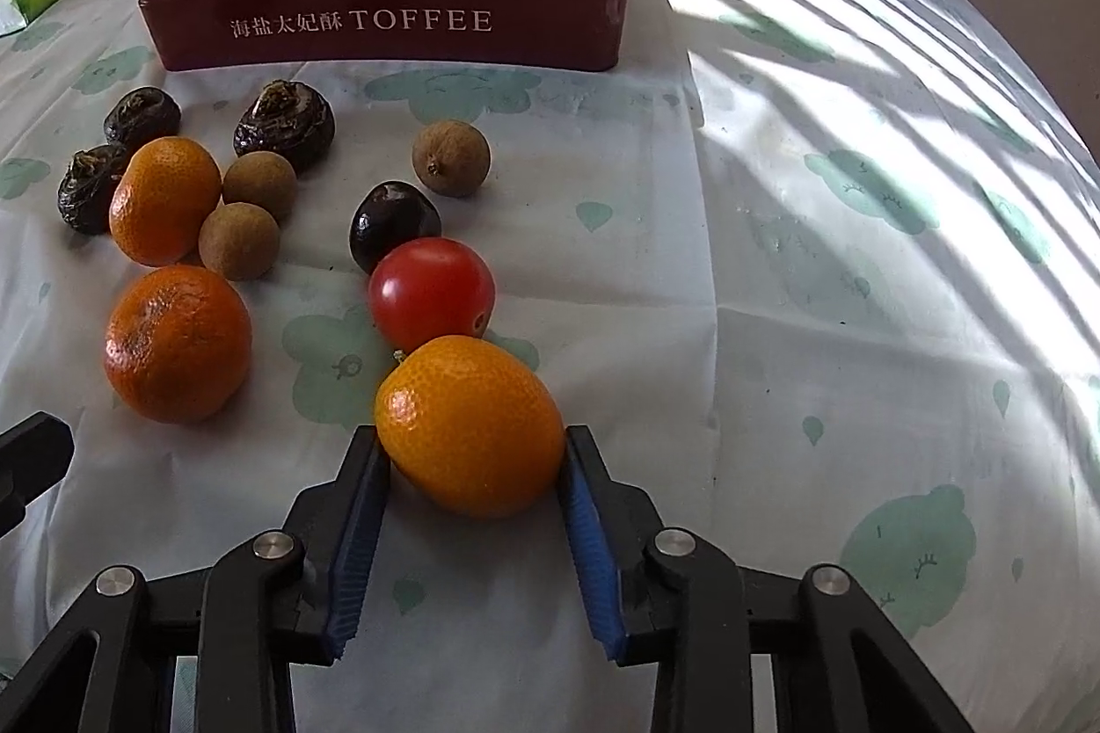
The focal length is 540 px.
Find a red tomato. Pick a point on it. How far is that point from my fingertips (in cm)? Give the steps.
Where the fingertips would meet: at (474, 451), depth ≈ 12.9 cm
Red tomato: at (431, 287), depth ≈ 12.5 cm
Ahead = object depth - fingertip depth = 12.5 - 12.9 = -0.4 cm
Right of the fingertips ≈ -1.0 cm
Down from the fingertips ≈ -4.0 cm
Distance = √(ahead² + right² + down²) = √((-0.4)² + (-1.0)² + (-4.0)²) = 4.1 cm
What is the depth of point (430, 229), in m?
0.149
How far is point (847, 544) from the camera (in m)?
0.108
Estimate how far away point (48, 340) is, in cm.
13.9
